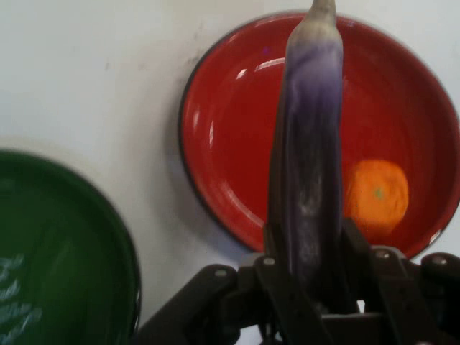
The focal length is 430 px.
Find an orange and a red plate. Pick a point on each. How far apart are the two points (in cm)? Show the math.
Orange: pixel (376, 190), depth ≈ 33.4 cm
Red plate: pixel (399, 120), depth ≈ 41.3 cm
Difference in the image plane ≈ 7.9 cm
Depth difference = 41.3 - 33.4 = 7.9 cm
Distance = √(difference in the image plane² + depth difference²) = √(7.9² + 7.9²) = 11.2 cm
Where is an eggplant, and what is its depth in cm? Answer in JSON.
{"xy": [304, 222], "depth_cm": 16.8}
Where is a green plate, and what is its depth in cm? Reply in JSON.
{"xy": [69, 272], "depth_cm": 33.4}
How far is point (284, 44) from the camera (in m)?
0.412
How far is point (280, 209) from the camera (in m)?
0.172
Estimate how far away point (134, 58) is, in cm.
40.2
